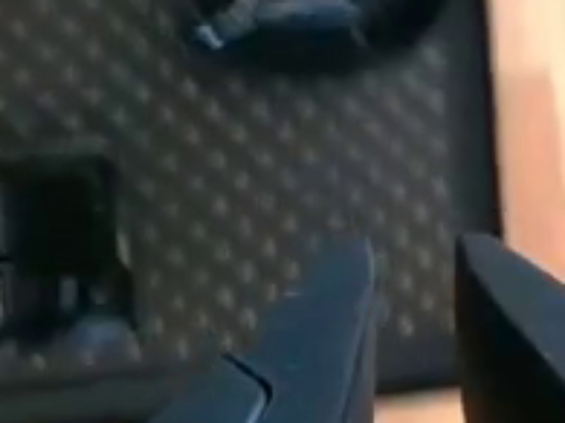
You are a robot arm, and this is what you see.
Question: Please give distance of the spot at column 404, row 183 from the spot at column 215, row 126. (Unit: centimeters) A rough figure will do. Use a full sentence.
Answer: The actual distance between the spot at column 404, row 183 and the spot at column 215, row 126 is close to 7 cm.

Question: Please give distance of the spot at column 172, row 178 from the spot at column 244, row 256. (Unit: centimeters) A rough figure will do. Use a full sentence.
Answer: The actual distance between the spot at column 172, row 178 and the spot at column 244, row 256 is close to 4 cm.

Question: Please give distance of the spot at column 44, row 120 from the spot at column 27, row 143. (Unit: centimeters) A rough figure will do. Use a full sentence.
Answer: The actual distance between the spot at column 44, row 120 and the spot at column 27, row 143 is close to 1 cm.

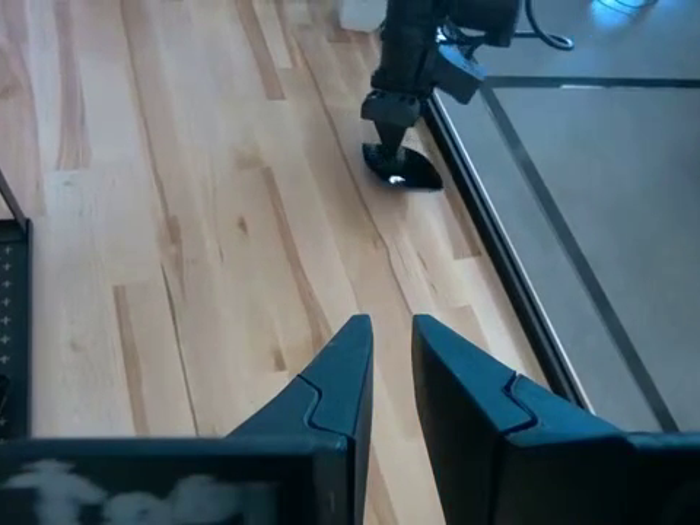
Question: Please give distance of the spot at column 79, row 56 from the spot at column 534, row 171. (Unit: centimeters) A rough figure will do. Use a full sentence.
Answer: The actual distance between the spot at column 79, row 56 and the spot at column 534, row 171 is close to 182 cm.

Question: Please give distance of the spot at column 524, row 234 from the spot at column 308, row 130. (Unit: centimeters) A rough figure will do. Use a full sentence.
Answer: The actual distance between the spot at column 524, row 234 and the spot at column 308, row 130 is close to 143 cm.

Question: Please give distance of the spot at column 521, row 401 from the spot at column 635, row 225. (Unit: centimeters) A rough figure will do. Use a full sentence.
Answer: The actual distance between the spot at column 521, row 401 and the spot at column 635, row 225 is close to 228 cm.

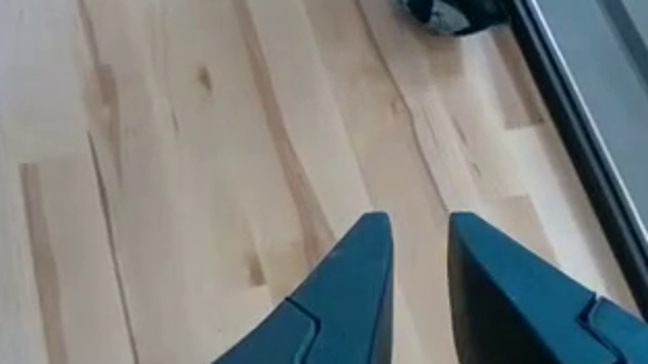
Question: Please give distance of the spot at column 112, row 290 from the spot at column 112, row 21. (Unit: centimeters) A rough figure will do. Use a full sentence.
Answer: The actual distance between the spot at column 112, row 290 and the spot at column 112, row 21 is close to 19 cm.

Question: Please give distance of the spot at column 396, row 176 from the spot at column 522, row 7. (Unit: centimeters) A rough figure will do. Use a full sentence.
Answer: The actual distance between the spot at column 396, row 176 and the spot at column 522, row 7 is close to 21 cm.

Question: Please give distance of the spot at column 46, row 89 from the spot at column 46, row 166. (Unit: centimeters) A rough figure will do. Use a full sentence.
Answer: The actual distance between the spot at column 46, row 89 and the spot at column 46, row 166 is close to 6 cm.

